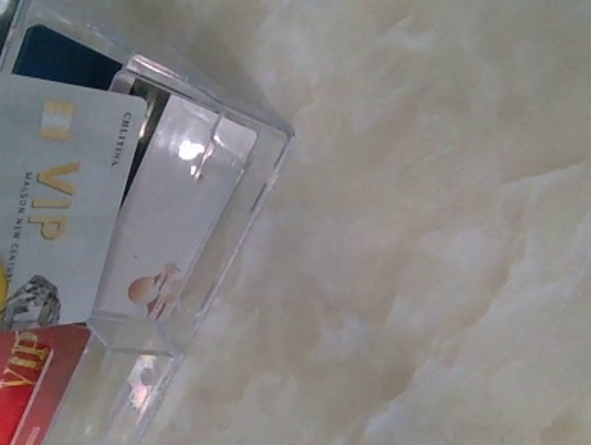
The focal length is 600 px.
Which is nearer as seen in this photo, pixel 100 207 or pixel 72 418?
pixel 100 207

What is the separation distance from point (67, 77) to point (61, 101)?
2.4 centimetres

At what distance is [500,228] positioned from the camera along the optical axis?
16.5 centimetres

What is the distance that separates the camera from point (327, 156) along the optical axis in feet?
0.678

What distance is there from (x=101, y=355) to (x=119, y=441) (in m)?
0.041

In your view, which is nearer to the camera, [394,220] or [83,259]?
[394,220]

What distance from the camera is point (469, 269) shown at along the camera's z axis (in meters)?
0.169

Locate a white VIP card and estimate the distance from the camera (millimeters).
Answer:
(45, 211), 190 millimeters

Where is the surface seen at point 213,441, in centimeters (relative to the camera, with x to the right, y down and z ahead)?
(-3.1, 8.3, 22.3)

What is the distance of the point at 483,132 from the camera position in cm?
17.3

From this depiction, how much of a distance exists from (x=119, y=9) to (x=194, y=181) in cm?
12.7

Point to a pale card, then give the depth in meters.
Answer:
(164,242), 0.220 meters

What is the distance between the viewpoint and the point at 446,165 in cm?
17.8

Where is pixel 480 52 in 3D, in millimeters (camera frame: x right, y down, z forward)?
(54, -49, 177)

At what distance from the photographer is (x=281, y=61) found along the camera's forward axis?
0.226 meters

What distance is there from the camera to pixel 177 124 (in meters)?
0.205

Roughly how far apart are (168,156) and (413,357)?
105 millimetres

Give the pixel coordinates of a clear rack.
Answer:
(197,318)

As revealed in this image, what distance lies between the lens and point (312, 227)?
0.679 ft
